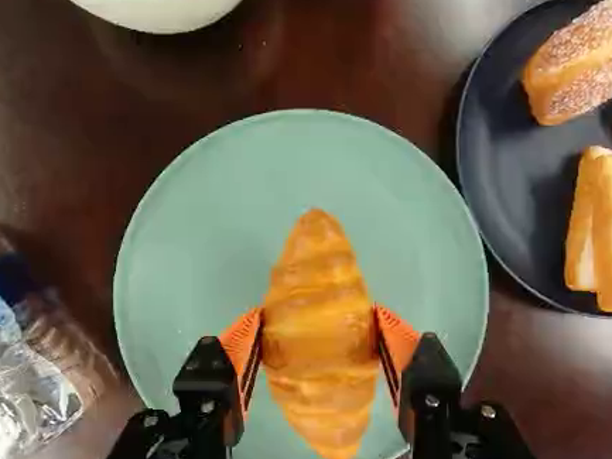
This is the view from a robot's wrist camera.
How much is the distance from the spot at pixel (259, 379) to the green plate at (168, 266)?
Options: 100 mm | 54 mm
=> 100 mm
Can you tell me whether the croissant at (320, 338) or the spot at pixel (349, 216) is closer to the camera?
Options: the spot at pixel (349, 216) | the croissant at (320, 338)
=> the croissant at (320, 338)
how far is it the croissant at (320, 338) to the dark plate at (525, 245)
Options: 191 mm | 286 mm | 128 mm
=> 191 mm
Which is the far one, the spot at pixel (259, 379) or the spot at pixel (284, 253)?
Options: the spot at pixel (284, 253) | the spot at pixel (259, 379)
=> the spot at pixel (259, 379)
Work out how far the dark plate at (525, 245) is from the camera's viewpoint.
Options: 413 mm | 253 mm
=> 253 mm
